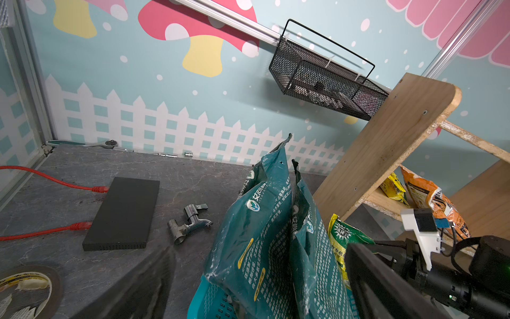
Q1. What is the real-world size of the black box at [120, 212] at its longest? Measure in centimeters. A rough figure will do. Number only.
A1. 16

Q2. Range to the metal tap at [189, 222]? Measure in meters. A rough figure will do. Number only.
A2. 0.44

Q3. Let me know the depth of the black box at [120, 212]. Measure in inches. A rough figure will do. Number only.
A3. 15

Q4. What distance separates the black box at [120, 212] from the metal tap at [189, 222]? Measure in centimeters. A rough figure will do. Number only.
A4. 14

